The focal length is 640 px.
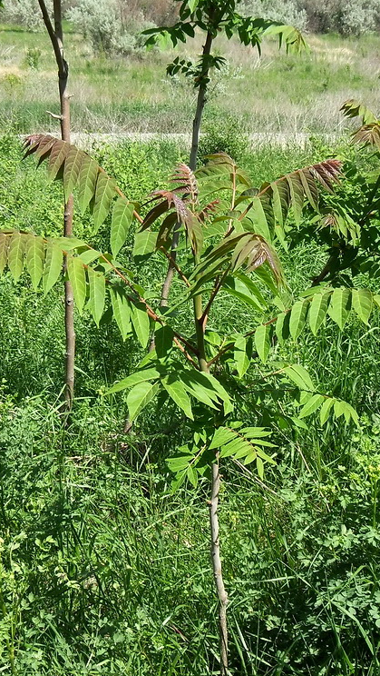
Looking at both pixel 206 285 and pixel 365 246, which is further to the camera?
pixel 206 285

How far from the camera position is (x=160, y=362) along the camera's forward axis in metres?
1.69

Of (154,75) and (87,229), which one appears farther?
(154,75)

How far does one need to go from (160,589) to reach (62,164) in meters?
1.46

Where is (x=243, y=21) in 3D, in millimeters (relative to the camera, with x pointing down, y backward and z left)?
(-1487, -3016, -252)

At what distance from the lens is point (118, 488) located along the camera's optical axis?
2.66 metres

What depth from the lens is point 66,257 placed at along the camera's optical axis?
1.76 meters

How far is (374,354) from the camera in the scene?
368cm

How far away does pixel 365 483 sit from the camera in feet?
6.98

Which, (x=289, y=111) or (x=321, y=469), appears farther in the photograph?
(x=289, y=111)

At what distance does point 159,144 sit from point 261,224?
9241 millimetres

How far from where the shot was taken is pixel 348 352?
365 centimetres

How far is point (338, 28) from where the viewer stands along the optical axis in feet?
115

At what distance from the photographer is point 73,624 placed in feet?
7.18

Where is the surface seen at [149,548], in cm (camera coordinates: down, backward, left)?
(81, -248, 16)

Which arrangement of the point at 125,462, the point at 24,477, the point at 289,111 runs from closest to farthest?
1. the point at 24,477
2. the point at 125,462
3. the point at 289,111

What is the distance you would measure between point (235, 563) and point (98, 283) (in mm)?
1220

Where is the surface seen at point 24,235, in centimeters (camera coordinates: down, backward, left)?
(-28, -180, 46)

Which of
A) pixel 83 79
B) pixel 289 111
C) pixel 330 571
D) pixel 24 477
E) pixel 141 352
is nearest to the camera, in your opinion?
pixel 330 571

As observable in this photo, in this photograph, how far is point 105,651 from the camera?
195cm

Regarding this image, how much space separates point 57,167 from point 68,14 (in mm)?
32879

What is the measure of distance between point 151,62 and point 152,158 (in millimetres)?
18442

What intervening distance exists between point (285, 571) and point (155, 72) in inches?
899
